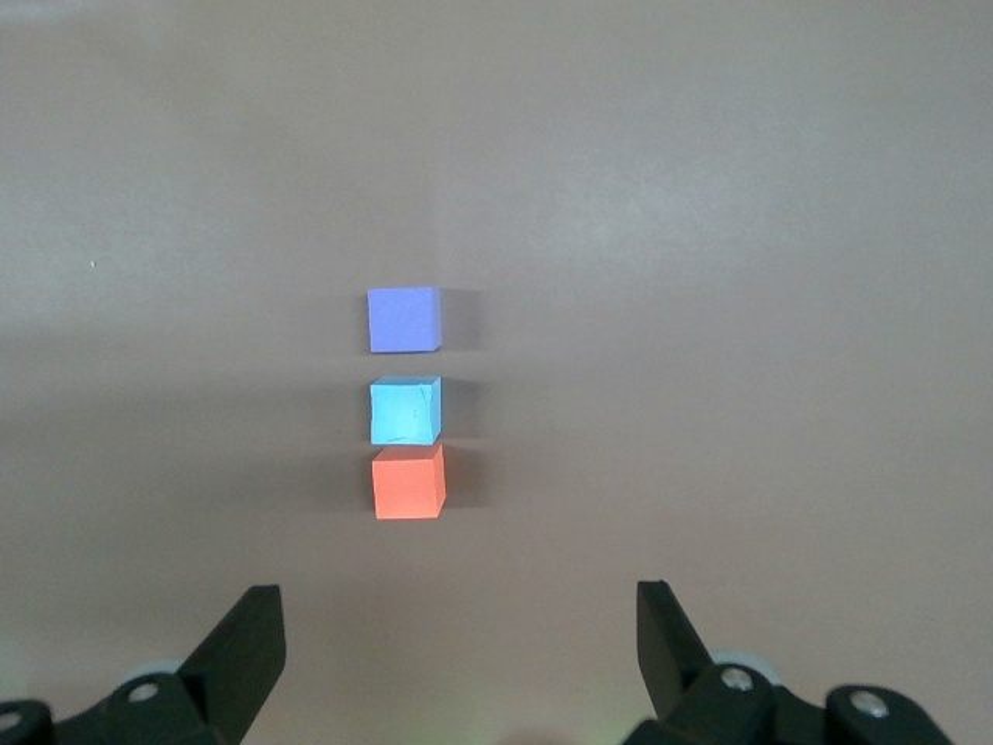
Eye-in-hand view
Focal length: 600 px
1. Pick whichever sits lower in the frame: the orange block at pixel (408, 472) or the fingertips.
The fingertips.
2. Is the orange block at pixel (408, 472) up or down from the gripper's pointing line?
Down.
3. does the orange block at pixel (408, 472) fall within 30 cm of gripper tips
No.
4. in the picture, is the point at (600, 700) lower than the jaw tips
Yes.
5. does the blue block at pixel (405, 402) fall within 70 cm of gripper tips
Yes.
